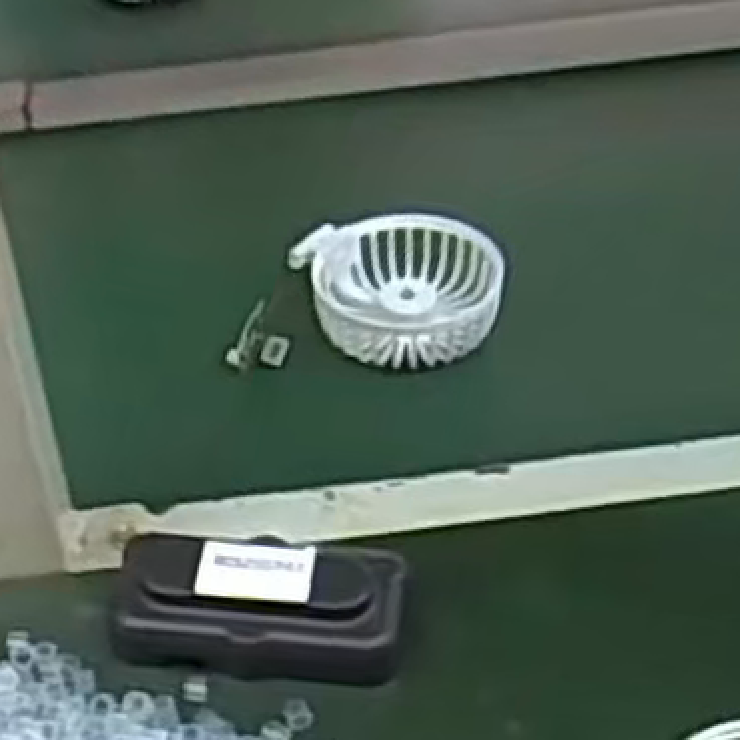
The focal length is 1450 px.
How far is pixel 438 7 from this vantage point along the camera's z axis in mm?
1156

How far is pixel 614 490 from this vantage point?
1.929ft

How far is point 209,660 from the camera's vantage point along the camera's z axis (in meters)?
0.508

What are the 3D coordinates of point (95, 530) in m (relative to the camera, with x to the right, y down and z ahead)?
(-0.111, 0.065, 0.580)

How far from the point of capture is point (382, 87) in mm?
908

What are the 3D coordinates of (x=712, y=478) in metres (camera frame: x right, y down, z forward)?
(0.137, 0.044, 0.591)

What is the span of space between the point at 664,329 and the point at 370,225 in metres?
0.179

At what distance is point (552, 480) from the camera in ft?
1.953

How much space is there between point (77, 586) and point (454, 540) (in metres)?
0.147

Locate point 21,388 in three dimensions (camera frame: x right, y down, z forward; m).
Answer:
(-0.122, 0.006, 0.501)

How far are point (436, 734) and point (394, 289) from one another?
26.2cm

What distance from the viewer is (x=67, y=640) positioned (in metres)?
0.525

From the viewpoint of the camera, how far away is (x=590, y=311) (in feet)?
2.630

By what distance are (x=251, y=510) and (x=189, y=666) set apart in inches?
3.55

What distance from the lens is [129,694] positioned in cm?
50.2

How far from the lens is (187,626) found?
509 mm

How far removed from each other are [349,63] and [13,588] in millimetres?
474
